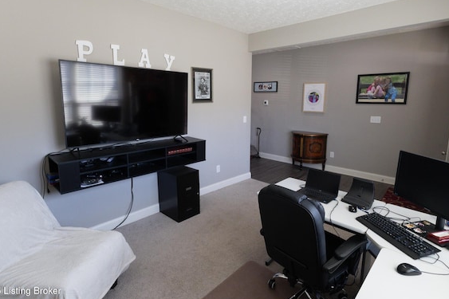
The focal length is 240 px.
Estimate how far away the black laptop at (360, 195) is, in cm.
195.7
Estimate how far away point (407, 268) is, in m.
1.195
